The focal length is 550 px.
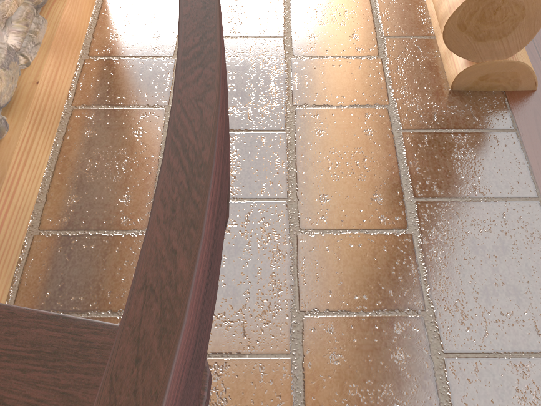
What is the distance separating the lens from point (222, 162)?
0.22 meters

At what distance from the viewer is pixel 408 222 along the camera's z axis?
5.74ft

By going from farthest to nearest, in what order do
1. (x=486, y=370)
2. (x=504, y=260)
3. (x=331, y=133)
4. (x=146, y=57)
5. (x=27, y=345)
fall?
(x=146, y=57) > (x=331, y=133) > (x=504, y=260) > (x=486, y=370) > (x=27, y=345)

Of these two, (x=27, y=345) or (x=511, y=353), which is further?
(x=511, y=353)

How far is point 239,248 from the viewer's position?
170 centimetres

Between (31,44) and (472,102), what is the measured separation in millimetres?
1583

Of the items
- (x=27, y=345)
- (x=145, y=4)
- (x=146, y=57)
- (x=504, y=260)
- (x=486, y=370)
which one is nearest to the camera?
(x=27, y=345)

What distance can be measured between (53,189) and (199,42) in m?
1.74

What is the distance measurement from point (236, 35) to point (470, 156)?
105 centimetres

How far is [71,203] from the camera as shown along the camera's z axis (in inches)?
70.7

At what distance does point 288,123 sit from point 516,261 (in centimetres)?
89

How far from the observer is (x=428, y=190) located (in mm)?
1820

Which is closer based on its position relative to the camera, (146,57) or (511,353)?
(511,353)

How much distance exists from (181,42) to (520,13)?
1880 millimetres

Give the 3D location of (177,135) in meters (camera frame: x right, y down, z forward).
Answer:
(-0.03, -0.02, 0.20)

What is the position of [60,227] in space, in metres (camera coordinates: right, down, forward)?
(-0.66, 0.08, 1.74)

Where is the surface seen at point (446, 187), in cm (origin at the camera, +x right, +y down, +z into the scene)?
(58, -5, 183)

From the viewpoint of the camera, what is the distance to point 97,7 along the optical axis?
2.39 meters

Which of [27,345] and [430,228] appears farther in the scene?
[430,228]

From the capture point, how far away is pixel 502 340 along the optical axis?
60.0 inches

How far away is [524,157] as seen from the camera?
1.90m

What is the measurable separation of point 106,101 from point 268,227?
32.3 inches

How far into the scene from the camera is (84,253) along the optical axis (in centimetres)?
169
